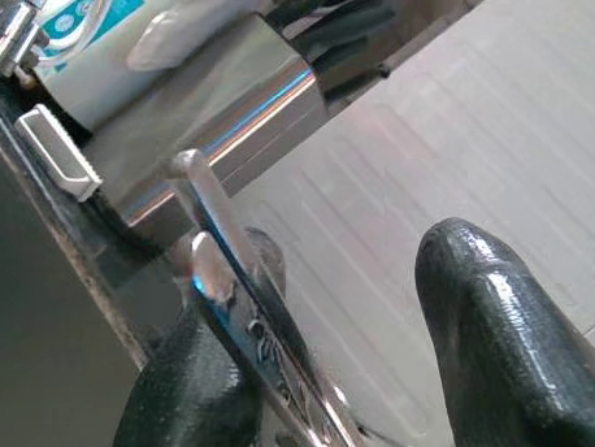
(1) How much further away from here is the point at (350, 267) than the point at (261, 94)?
Solution: ~27.3 cm.
(2) The point at (261, 94) from the point at (17, 55), distance?
Solution: ~21.6 cm.
(3) Estimate how far the point at (199, 91) lies from the point at (178, 386) in the physical scene.
Solution: ~43.8 cm.
(4) For my depth test, please say which of the point at (178, 386) and the point at (481, 204) is the farther object.
Solution: The point at (481, 204).
(5) Estimate the camera's range to the point at (199, 91).
Solution: ~46.9 cm.
(6) Of the point at (364, 272) and the point at (17, 55), which lies nearer to the camera?
Solution: The point at (17, 55).
(7) What is the direct line distance between the point at (481, 204) and the point at (350, 267)?
Solution: ~21.0 cm.
